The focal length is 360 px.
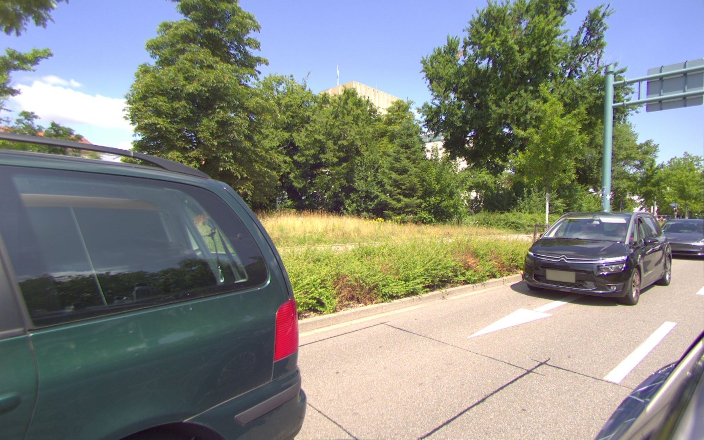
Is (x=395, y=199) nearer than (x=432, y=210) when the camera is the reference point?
Yes

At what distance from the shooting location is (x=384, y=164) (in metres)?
25.2

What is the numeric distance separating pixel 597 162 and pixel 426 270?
36.6m

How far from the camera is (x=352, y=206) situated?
83.9ft

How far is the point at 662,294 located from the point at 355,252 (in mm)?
5918

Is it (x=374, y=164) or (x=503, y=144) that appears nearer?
(x=374, y=164)

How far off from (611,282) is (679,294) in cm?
213

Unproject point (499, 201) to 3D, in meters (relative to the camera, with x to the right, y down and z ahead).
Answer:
(12.92, -1.20, 30.87)

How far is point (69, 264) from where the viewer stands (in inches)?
91.7

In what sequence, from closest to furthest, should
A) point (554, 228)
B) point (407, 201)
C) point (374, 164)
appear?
point (554, 228)
point (407, 201)
point (374, 164)

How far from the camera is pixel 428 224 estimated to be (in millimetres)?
19553

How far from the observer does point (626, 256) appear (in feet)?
20.6

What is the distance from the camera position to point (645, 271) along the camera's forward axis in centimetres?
656

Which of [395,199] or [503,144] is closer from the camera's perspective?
[395,199]

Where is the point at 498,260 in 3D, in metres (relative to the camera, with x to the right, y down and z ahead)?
(3.45, 0.98, 8.30)

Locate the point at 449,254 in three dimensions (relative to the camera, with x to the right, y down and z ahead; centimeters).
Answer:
(215, 78, 768)

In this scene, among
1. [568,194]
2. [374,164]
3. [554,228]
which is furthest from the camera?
[568,194]

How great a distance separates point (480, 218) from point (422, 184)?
4862 millimetres

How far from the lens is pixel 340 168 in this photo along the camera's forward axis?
28.7 m

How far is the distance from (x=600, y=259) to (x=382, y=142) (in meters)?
26.7

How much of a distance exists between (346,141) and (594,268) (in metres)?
21.7

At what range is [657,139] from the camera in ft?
124

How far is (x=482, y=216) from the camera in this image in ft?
81.8
